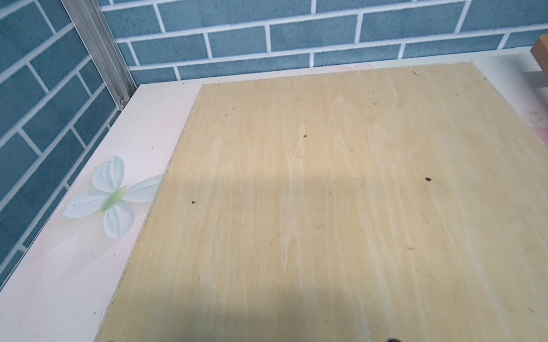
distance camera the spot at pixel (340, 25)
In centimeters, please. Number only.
39.1
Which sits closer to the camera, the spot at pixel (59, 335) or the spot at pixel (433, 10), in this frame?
spot at pixel (59, 335)
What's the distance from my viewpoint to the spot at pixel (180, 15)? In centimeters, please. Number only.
38.7
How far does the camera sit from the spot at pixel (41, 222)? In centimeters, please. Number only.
29.7
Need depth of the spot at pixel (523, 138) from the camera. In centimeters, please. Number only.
23.9
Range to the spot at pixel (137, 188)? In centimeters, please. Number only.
26.0
